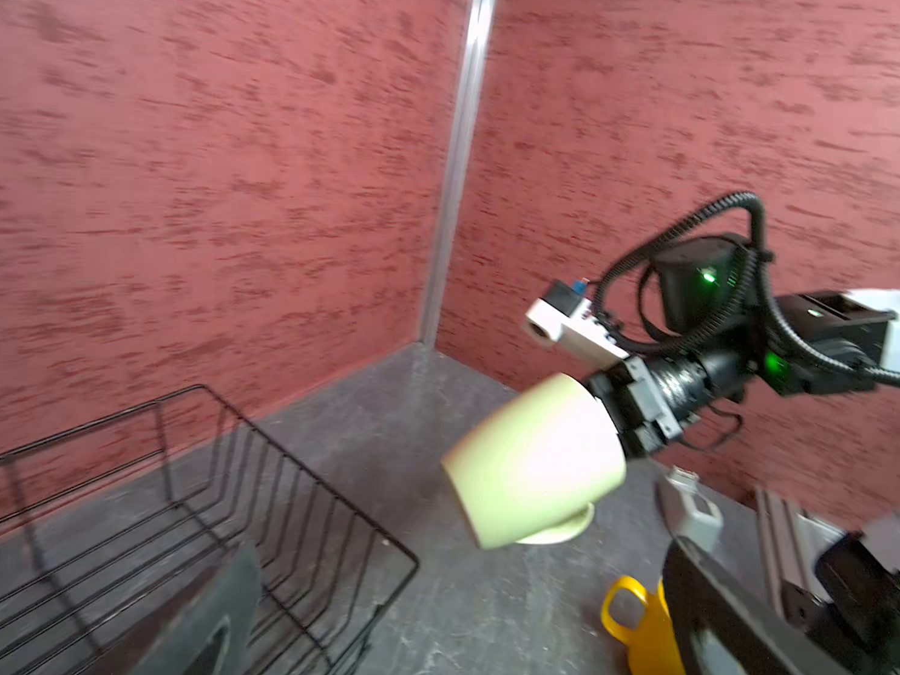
Give the distance from the end effector fingertips to the mug @ (652, 658). Give it in centimeters.
41.5 centimeters.

